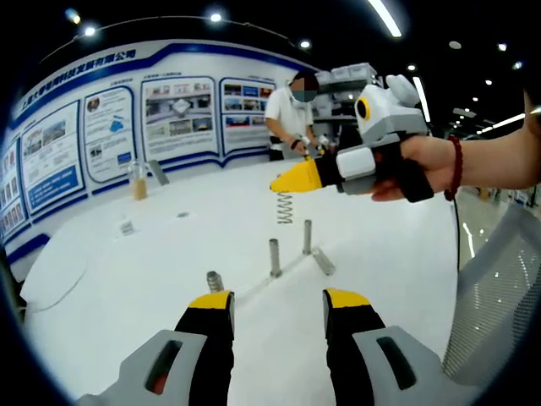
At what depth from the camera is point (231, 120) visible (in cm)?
215.9

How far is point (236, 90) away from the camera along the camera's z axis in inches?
80.72

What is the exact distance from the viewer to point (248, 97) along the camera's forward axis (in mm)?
2198

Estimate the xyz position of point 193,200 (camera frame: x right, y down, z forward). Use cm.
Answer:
(-28.5, -2.5, 58.6)

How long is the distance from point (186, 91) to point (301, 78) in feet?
4.597

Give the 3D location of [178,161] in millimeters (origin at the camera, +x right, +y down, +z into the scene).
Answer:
(-1152, -552, 1880)

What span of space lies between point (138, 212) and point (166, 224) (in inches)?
8.51

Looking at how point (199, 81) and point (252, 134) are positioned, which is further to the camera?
point (252, 134)

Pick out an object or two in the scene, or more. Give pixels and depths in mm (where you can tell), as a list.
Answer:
- sprung pin [214, 280]: 164 mm
- held spring [285, 207]

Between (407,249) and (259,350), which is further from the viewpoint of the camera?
(407,249)

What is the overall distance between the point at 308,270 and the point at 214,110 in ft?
7.611

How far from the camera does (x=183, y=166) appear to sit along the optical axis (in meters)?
1.943

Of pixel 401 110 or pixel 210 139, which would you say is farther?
pixel 210 139

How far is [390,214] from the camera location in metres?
0.397

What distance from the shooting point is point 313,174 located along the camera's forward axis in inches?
5.92

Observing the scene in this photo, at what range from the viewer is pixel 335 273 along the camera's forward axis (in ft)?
0.766

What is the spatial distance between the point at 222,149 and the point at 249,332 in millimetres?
2341

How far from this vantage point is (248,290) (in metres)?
0.215
